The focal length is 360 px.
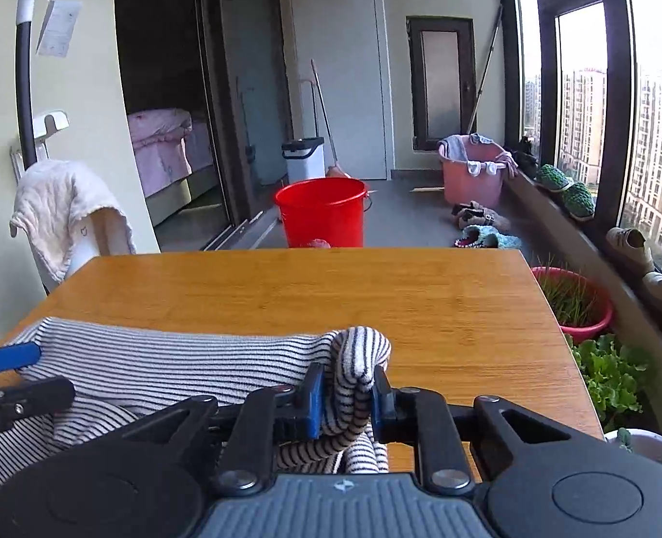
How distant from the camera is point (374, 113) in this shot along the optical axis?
88.43 inches

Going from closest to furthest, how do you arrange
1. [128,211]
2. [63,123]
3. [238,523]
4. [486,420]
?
[238,523] → [486,420] → [63,123] → [128,211]

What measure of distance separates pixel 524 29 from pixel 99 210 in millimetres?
2405

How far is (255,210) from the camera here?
1898mm

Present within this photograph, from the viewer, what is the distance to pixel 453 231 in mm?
1621

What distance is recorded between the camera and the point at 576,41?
1.06m

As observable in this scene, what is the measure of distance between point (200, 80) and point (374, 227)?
1.12 meters

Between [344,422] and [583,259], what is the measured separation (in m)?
1.25

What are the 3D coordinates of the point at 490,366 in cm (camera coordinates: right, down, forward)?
(10.8, 6.5, 22.2)

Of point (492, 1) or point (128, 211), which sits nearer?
point (128, 211)

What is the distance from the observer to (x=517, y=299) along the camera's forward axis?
281 millimetres

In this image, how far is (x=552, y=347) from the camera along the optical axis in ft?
0.74

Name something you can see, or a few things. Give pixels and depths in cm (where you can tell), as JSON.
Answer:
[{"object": "striped garment", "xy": [171, 362]}, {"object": "red bucket", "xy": [323, 212], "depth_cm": 117.1}, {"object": "wooden table", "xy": [292, 289], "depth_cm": 33.2}]

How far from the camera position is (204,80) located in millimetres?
1448

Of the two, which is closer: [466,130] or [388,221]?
[388,221]

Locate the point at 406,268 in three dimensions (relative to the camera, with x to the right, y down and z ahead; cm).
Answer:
(7.3, -0.1, 34.4)

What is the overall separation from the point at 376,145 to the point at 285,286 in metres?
2.21

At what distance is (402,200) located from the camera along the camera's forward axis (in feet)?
6.77
